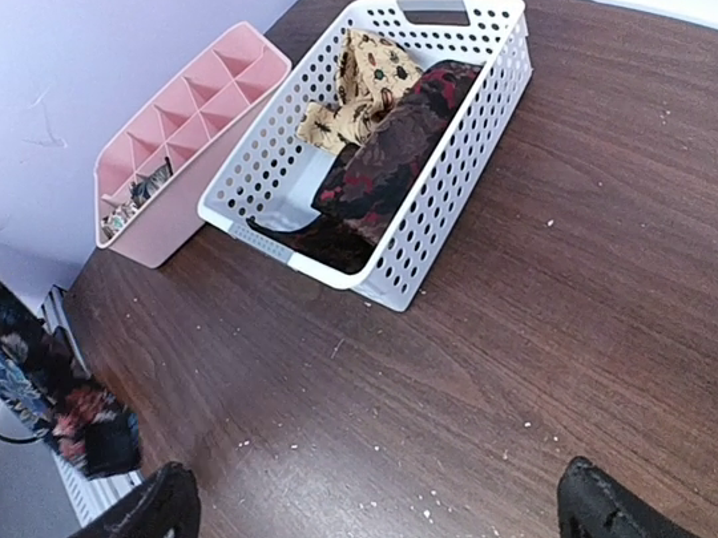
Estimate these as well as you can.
### The white perforated basket at 271,174 is to the right of the end effector, true? Reply YES or NO.
NO.

### Which way should I jog the tool to line it up with the patterned fabric at 79,413, left or right?
Left.

### The patterned fabric at 79,413 — how far ahead of the fingertips along the approach axis?
About 171 mm.

### how far do the fingers have to go forward to get to the white perforated basket at 271,174
About 385 mm.

